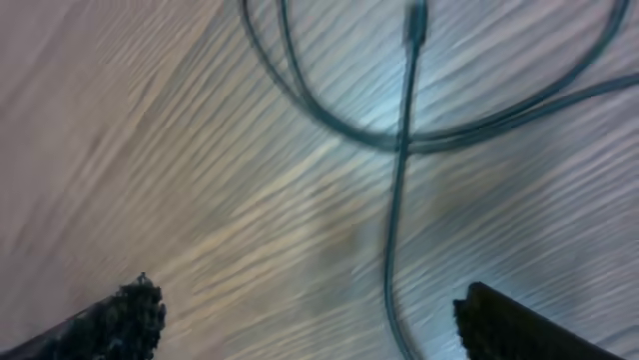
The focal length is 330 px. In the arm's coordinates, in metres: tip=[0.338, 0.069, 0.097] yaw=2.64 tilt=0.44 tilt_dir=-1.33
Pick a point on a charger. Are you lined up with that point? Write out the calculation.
Charger: pixel (397, 210)
Where the gripper would land: (372, 217)
Offset right in the picture ≈ 0.016 m
Offset up in the picture ≈ 0.006 m
Picture right, in the arm's axes = (cos(yaw), sin(yaw)) = (cos(2.64), sin(2.64)) = (-0.877, 0.481)
Picture up, in the arm's axes = (-sin(yaw), cos(yaw)) = (-0.481, -0.877)
Move = offset right · picture right + offset up · picture up = 0.016 · (-0.877, 0.481) + 0.006 · (-0.481, -0.877) = (-0.017, 0.002) m
New position = tip + move = (0.338, 0.069) + (-0.017, 0.002) = (0.321, 0.071) m
Length of the move = √((-0.017)² + 0.002²) = 0.017 m
Lined up (within 0.02 m)? 0.017 < 0.02, so yes
